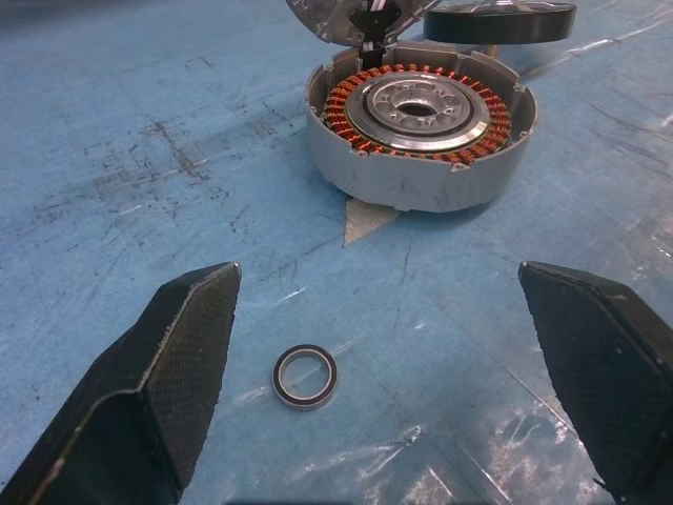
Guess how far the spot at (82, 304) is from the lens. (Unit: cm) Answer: around 14.6 centimetres
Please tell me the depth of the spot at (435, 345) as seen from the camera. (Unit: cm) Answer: around 13.5 centimetres
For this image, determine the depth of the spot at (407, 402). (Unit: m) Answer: around 0.123 metres
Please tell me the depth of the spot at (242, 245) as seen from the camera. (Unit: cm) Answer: around 16.2 centimetres
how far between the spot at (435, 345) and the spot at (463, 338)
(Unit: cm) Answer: around 1.0 centimetres
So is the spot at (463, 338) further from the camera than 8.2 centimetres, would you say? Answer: yep
